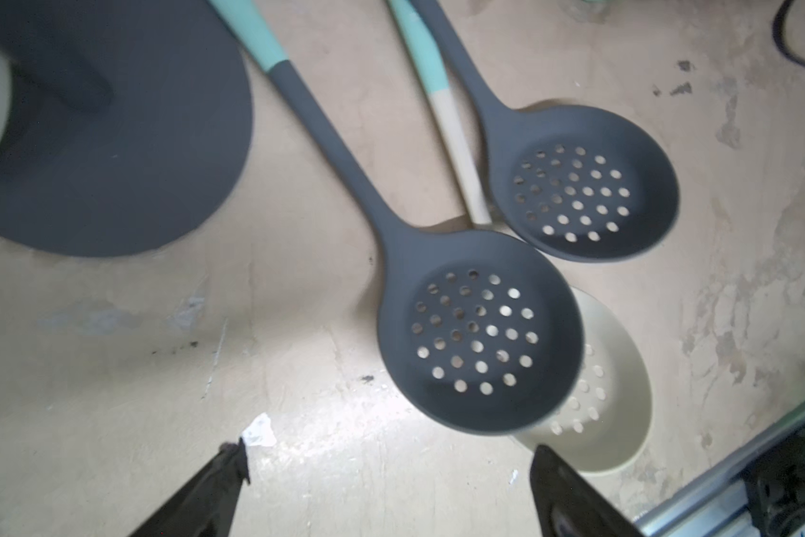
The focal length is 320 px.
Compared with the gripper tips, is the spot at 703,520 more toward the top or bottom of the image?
bottom
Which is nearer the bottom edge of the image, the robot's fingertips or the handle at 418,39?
the robot's fingertips
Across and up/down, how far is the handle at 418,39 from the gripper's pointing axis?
right by 0.017 metres; up by 0.118 metres
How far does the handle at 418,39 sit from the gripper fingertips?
0.195 metres
